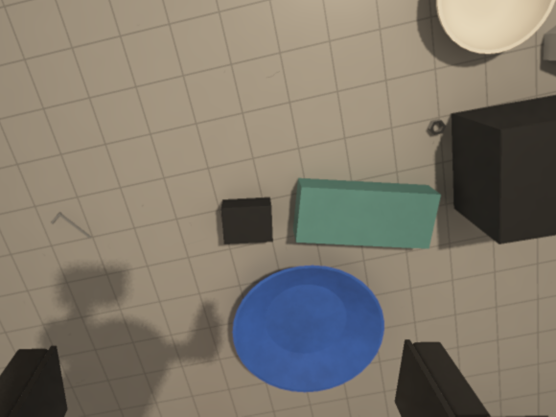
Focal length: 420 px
For the arm to point straight at the bowl @ (496, 0), its up/down shift in the gripper's own frame is 12.0 centimeters up.
With respect to the fingers, the block @ (246, 220) is located on the right.
The distance separating the nut @ (439, 129) from the fingertips is 34.7 centimeters.
